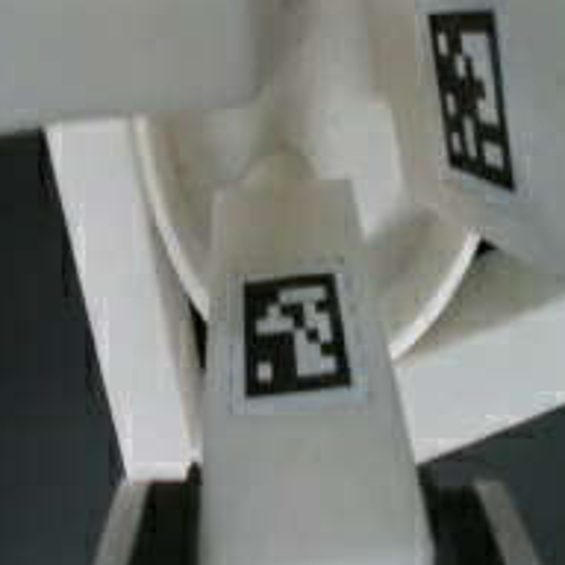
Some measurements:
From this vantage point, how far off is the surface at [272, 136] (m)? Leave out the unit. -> 0.145
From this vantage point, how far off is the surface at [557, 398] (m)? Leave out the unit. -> 0.142
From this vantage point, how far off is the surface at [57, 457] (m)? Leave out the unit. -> 0.172
